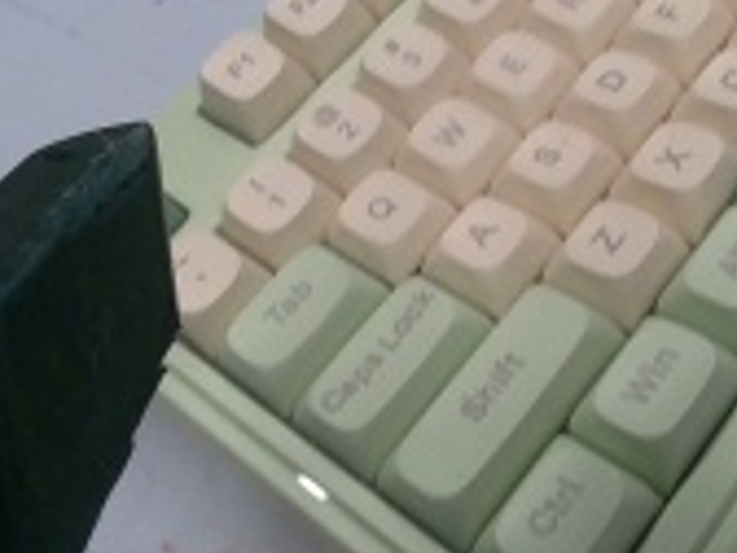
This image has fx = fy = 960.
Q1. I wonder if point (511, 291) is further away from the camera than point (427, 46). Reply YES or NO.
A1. NO

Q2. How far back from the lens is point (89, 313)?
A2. 0.091 m

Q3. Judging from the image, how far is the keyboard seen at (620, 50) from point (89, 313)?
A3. 0.113 m

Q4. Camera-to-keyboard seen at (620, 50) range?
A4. 0.168 m

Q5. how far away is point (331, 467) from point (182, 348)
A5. 0.037 m

